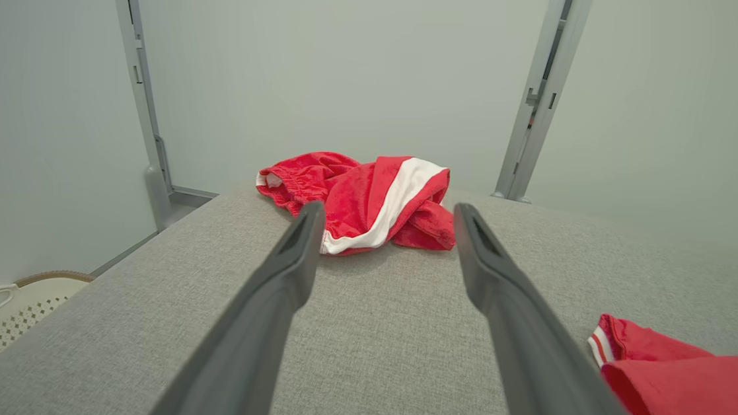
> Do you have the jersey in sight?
Yes.
